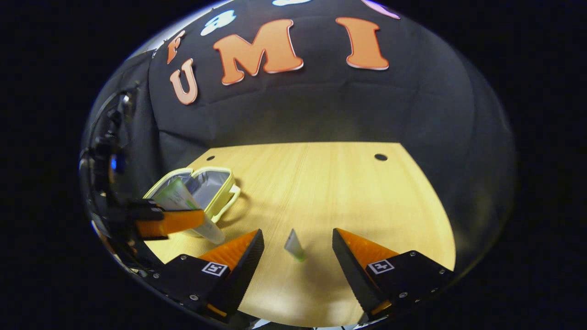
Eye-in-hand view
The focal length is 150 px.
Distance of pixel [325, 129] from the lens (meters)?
0.616 m.

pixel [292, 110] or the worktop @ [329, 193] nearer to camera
The worktop @ [329, 193].

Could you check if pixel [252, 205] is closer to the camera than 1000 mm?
Yes.

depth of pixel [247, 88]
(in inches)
20.5 in.

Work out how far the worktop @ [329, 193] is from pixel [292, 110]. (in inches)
16.2 in.

